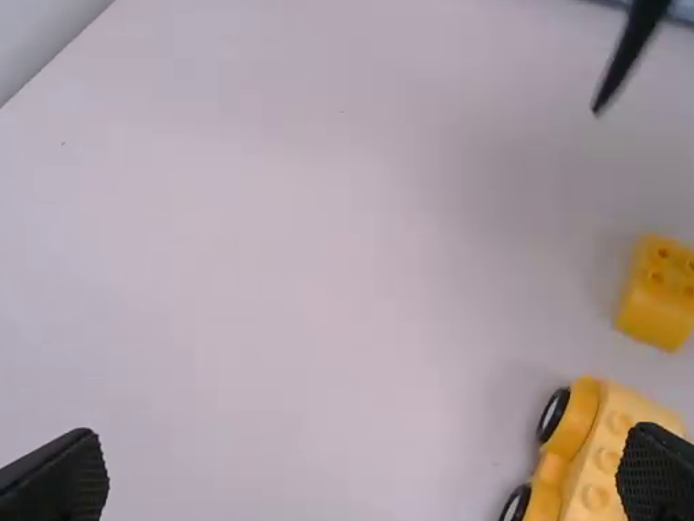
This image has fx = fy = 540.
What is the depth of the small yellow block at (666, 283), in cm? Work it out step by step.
Real size ~ 5.4 cm
Edge pixels: (649, 342), (678, 243)
Size in the image = sqrt((678 - 649)**2 + (342 - 243)**2) = 103 px
Distance from the camera = focal length * real size / size in the image = 540 * 5.4 / 103 = 28.3 cm
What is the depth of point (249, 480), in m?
0.240
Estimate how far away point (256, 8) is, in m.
0.401
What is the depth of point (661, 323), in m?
0.263
